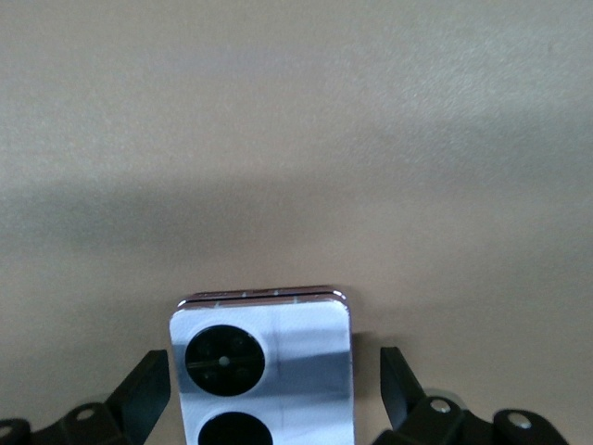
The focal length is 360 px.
Estimate the distance that separates the phone at (264, 371) and the spot at pixel (107, 355). Reply in plain English.
About 8.0 cm.
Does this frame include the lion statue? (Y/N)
N
